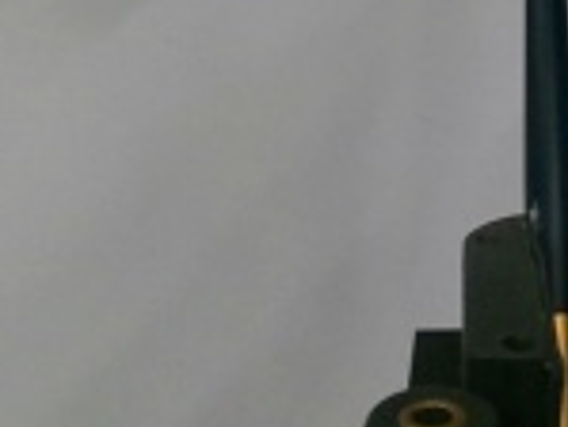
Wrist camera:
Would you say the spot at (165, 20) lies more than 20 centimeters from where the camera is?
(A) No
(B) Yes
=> B
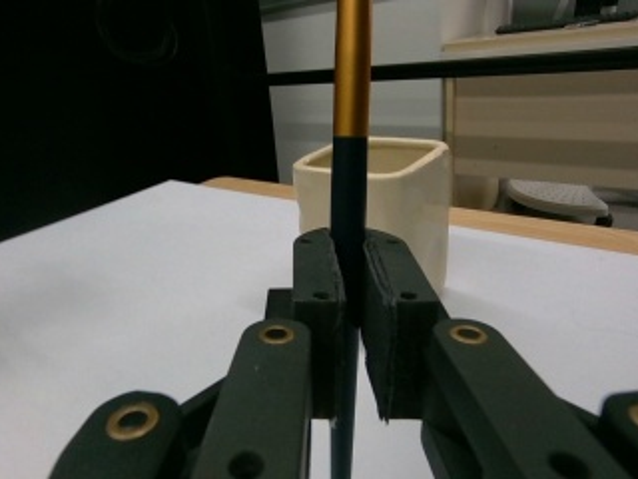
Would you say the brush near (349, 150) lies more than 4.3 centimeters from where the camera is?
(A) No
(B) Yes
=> B
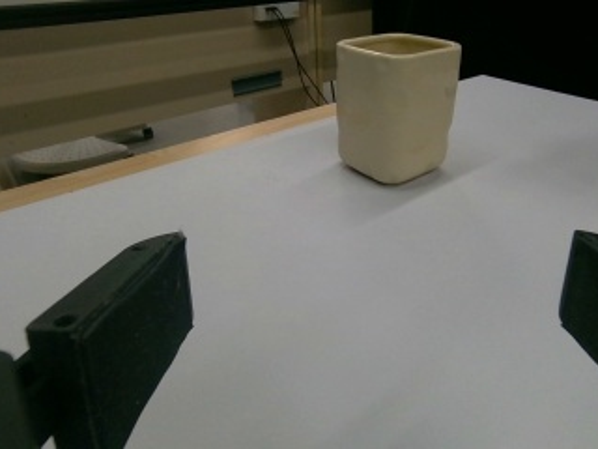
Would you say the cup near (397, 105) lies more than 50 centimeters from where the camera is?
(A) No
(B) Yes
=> A
